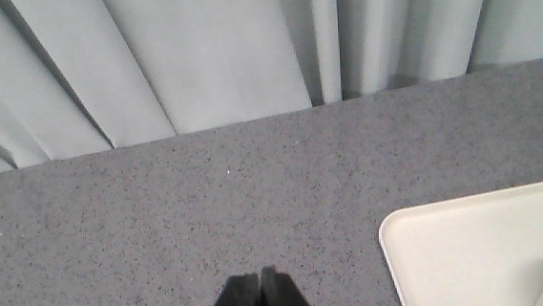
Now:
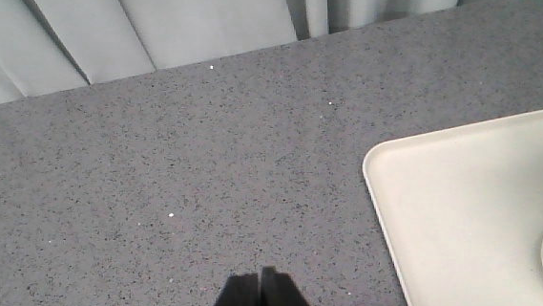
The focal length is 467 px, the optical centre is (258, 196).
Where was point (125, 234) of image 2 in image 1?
[146, 299]
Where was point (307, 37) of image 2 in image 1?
[322, 104]
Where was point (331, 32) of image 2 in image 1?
[344, 98]
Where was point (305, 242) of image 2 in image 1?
out of view
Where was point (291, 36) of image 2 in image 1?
[306, 103]
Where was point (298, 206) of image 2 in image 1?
[315, 272]
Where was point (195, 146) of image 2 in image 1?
[214, 210]
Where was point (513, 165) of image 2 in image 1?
[528, 235]
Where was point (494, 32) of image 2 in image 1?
[503, 100]
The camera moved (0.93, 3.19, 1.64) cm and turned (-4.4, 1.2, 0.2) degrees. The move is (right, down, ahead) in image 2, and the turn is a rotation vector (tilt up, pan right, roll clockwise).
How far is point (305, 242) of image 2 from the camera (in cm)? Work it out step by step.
Match in image 1: out of view, so can't triangulate
Depth by eye ≈ 46.5 cm
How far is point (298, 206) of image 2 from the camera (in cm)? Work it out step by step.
Match in image 1: (315, 272)
Lens distortion: small
With the camera's turn undone = (315, 272) rotated by (4.4, -1.2, -0.2) degrees = (305, 235)
Parallax in y = 235 − 206 = 29 px
Pixels from centre = 235 − 196 = 39 px
Depth = (focal length × move down − pixels from centre × move ahead) / parallax = (467 × 3.19 − 39 × 1.64) / 29 = (1489.73 − 63.96) / 29 = 1425.77 / 29 = 49.2 cm
